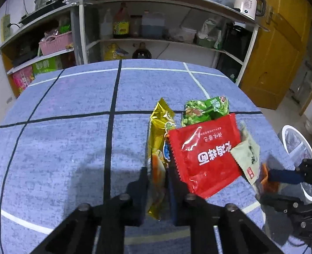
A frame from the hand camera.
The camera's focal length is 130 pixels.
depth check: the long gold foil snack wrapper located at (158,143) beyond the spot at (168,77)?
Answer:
no
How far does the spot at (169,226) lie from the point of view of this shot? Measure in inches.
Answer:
I'd estimate 4 inches.
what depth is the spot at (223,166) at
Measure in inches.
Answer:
Looks like 5 inches.
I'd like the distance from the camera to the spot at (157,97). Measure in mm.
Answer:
The depth is 215 millimeters.
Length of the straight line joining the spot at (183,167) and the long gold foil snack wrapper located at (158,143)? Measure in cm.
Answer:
Around 3 centimeters, point to point.
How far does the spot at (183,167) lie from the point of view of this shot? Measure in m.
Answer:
Its depth is about 0.12 meters.
